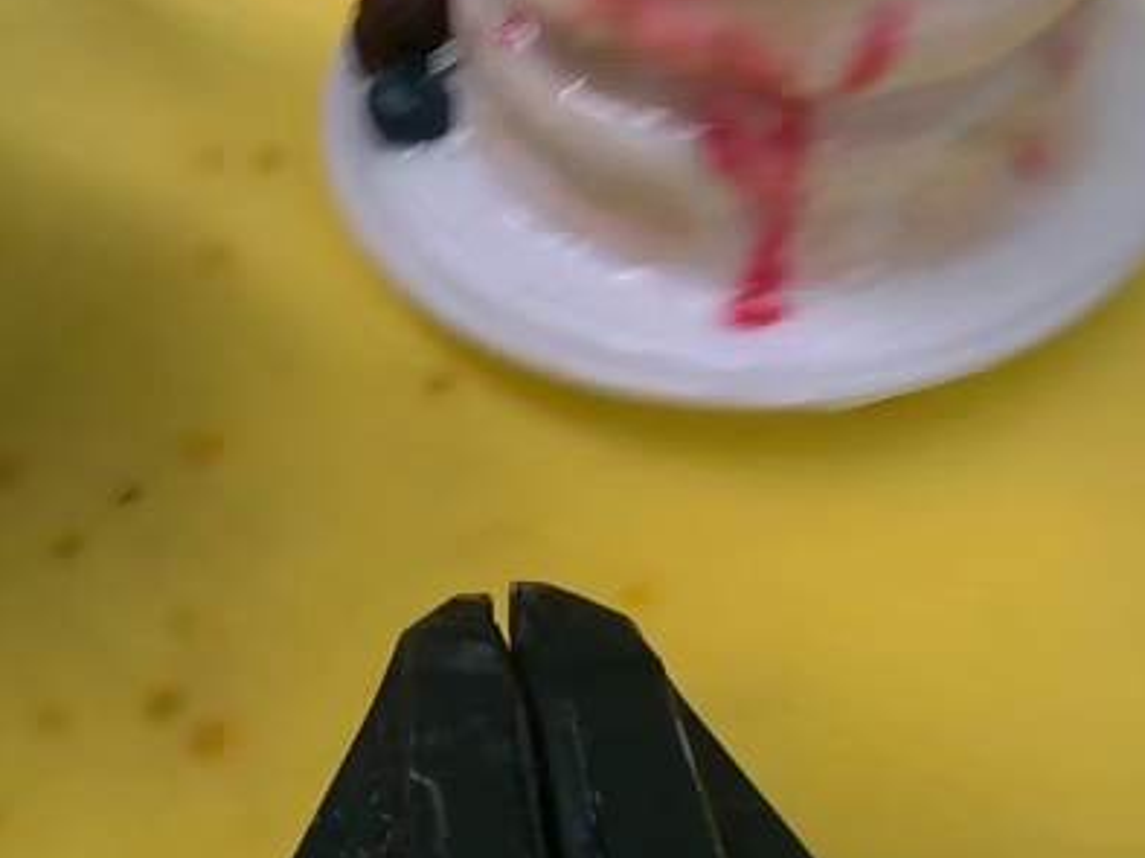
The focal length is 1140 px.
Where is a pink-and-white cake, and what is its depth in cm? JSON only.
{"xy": [774, 47], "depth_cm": 11.7}
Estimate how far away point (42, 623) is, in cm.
14.7
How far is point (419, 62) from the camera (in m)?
0.166
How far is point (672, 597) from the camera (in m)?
0.140
